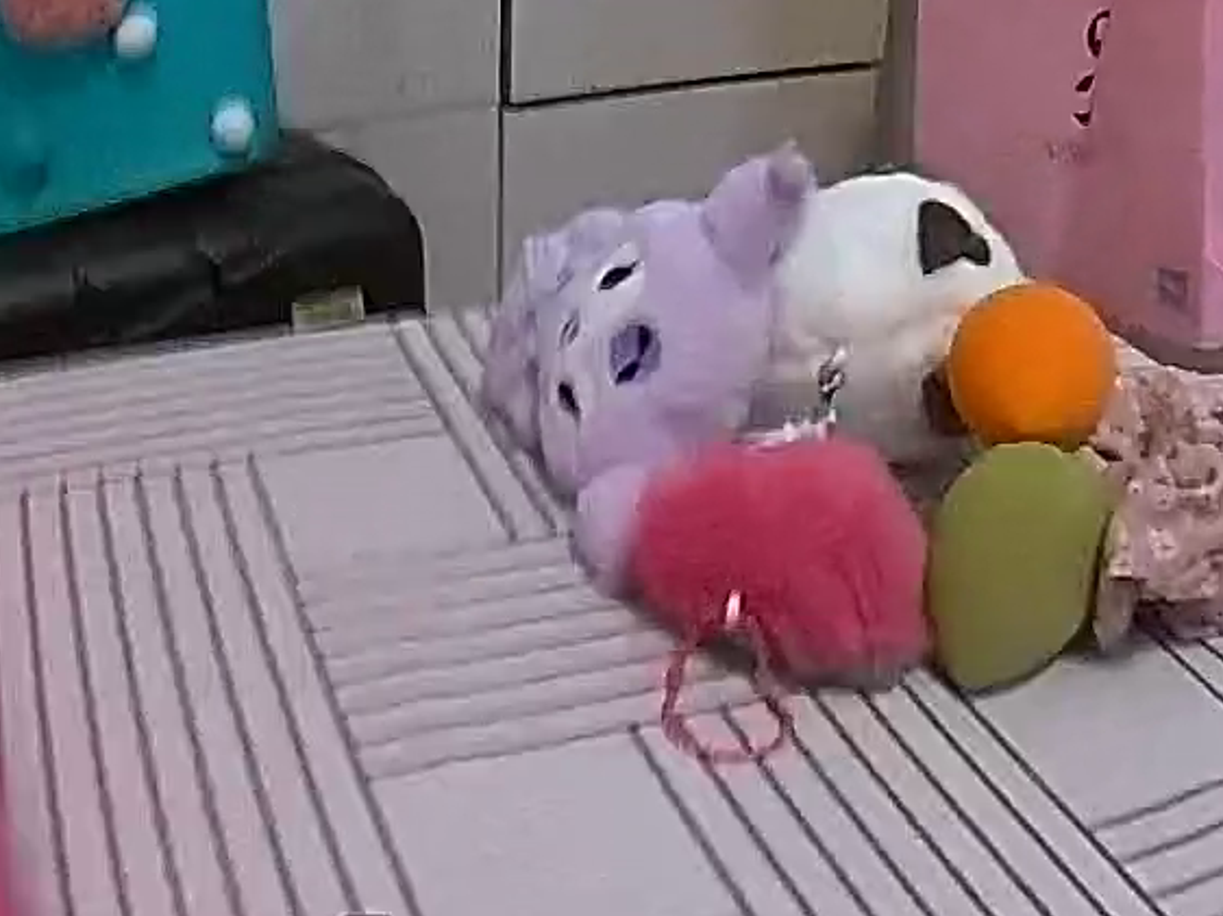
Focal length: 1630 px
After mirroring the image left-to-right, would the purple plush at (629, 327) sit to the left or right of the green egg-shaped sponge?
Right
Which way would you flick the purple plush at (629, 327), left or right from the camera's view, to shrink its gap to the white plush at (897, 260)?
Right
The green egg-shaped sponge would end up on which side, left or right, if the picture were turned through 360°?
Right
